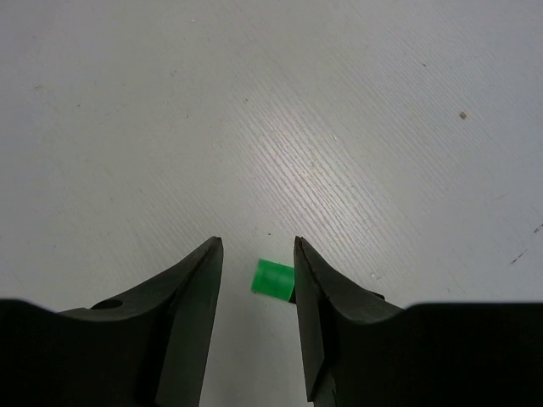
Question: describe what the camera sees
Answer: Two black gripper fingers reach over a pale, scuffed surface, with a small object that has a green end partly hidden behind the right finger.

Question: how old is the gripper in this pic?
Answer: Can't tell its age from the photo.

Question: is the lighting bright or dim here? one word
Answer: Dim

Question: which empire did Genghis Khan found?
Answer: The Mongol Empire

Question: Checking: how far is the point seen at [273, 277] from my camera right now?
Answer: 26.0cm

Question: Report the depth difference of the spot at pixel [390, 131] with respect to the spot at pixel [358, 339].
Answer: 23.8cm

